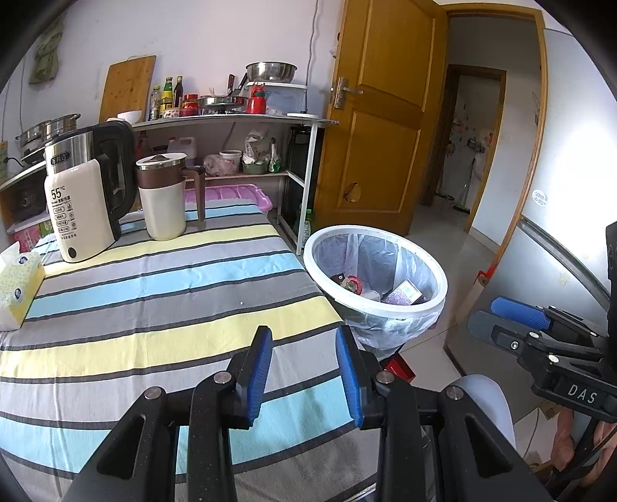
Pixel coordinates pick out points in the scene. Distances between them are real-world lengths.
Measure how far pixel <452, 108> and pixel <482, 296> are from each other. 273.6 centimeters.
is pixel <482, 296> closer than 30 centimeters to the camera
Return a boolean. False
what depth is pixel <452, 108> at 199.2 centimeters.
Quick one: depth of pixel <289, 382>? 18.9 centimeters.
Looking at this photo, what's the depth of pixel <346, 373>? 8.8 centimeters.
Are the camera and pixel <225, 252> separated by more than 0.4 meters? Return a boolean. False
